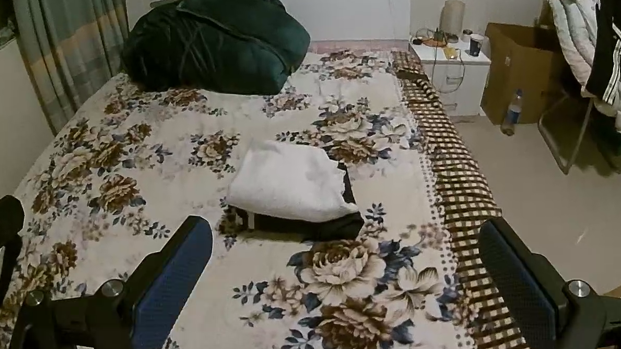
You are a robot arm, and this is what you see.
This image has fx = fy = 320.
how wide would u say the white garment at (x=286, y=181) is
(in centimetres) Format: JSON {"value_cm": 26.0}
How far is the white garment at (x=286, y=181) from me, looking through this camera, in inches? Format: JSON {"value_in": 29.5}
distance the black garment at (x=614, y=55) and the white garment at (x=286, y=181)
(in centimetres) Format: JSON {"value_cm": 166.8}
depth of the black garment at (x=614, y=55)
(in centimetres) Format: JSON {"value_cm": 119.7}
